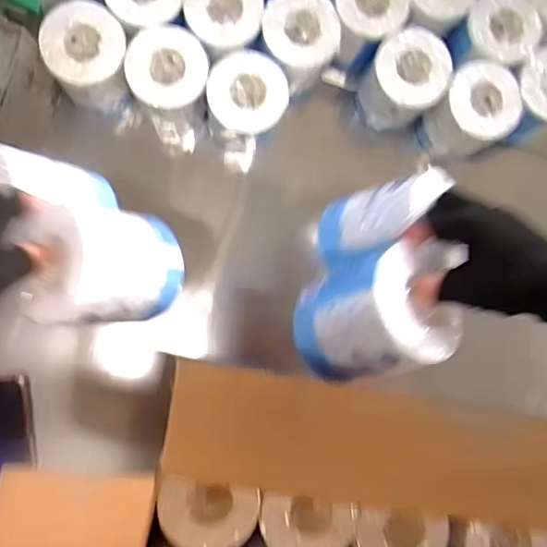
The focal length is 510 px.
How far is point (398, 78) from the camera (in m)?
0.641
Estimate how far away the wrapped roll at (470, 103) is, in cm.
69.0
